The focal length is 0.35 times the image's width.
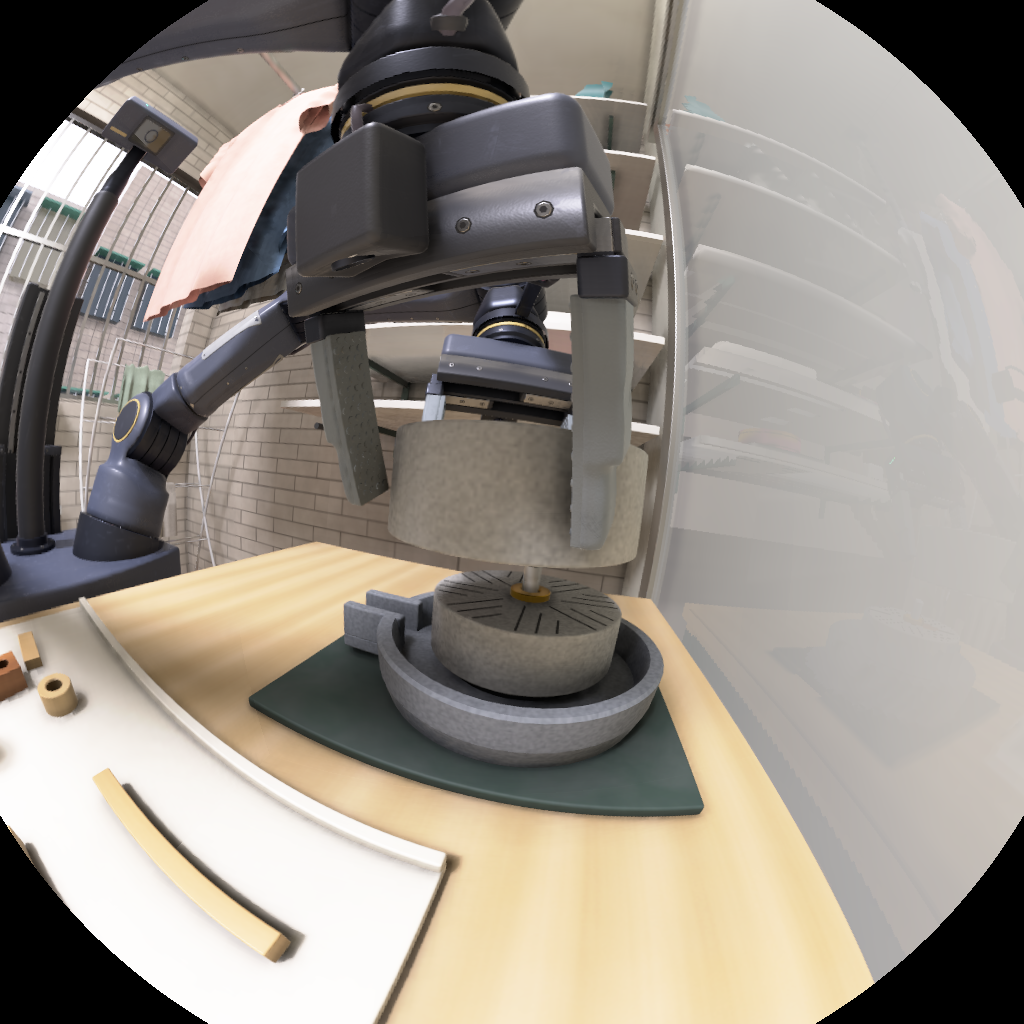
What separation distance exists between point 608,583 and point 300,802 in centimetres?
103.9

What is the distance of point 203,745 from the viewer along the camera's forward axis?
0.105 meters

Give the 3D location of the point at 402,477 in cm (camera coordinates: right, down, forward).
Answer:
(-4.6, -1.4, 14.5)

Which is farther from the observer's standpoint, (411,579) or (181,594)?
(411,579)

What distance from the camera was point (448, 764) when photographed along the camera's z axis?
153mm

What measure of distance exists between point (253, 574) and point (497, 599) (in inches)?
14.12

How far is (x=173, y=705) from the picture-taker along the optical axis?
0.114 metres

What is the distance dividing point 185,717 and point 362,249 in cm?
22.6

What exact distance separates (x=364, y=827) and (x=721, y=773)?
0.199 meters

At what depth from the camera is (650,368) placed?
3.225 ft

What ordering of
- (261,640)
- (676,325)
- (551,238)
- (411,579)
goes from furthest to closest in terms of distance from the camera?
1. (676,325)
2. (411,579)
3. (261,640)
4. (551,238)

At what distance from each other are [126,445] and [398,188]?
0.556m

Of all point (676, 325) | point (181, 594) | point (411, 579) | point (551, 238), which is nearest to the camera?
point (551, 238)

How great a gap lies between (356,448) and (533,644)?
5.10 inches

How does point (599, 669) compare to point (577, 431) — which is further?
point (599, 669)

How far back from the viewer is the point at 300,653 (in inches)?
9.44

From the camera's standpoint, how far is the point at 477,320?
11.34 inches

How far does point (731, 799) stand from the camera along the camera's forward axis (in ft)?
0.421

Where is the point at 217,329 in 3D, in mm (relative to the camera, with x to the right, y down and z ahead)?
(-1525, -945, 1241)

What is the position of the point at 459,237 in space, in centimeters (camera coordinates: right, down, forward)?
(-1.3, -6.7, 6.9)

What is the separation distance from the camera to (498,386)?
255 mm

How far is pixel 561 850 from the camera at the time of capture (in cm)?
10.8

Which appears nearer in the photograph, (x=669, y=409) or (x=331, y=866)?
(x=331, y=866)
